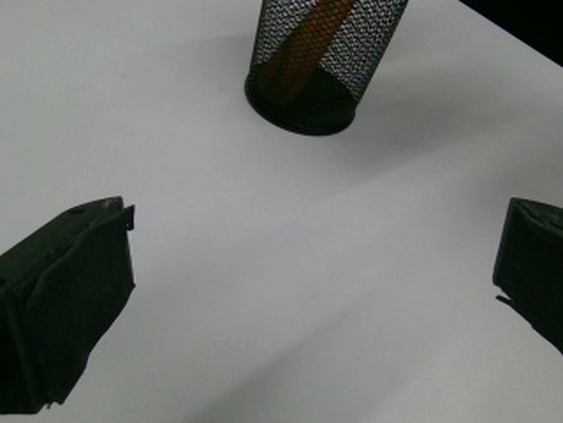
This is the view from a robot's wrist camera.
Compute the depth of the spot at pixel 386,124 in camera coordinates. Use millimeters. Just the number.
288
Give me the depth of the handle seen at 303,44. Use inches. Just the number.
8.7
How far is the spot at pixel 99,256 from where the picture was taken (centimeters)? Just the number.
7.6
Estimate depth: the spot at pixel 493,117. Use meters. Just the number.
0.336
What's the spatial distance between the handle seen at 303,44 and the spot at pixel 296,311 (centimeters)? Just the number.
14.9
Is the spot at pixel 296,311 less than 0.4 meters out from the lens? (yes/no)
yes
